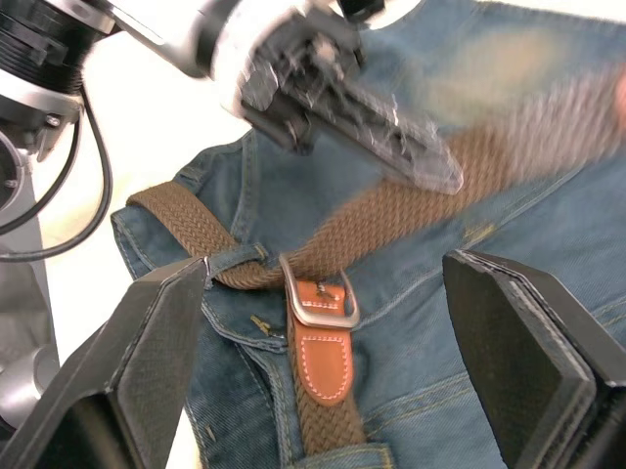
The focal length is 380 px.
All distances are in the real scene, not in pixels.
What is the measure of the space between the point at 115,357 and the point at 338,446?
147mm

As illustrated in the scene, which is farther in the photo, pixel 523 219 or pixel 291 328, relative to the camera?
pixel 523 219

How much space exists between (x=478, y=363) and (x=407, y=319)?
14.7 centimetres

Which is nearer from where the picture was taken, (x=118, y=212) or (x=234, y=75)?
(x=234, y=75)

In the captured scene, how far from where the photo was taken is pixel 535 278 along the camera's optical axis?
0.07 metres

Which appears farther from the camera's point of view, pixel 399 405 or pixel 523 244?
pixel 523 244

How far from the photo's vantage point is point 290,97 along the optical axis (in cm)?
17.2

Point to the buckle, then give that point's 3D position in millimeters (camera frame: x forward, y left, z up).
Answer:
[319, 295], at (213, -4, -36)

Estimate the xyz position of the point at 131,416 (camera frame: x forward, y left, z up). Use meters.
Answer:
(0.060, 0.029, -0.030)

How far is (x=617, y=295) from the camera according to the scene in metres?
0.21

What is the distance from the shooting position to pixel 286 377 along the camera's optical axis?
0.653 ft

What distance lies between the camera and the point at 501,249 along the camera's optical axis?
24.4 centimetres

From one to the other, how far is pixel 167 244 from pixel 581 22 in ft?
1.53

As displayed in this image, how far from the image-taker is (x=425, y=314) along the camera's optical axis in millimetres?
226

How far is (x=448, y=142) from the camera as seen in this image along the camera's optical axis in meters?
0.17

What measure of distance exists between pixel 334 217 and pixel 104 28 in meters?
0.16

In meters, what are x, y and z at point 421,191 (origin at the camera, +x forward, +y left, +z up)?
(0.176, -0.050, 0.017)

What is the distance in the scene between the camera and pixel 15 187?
0.22 meters
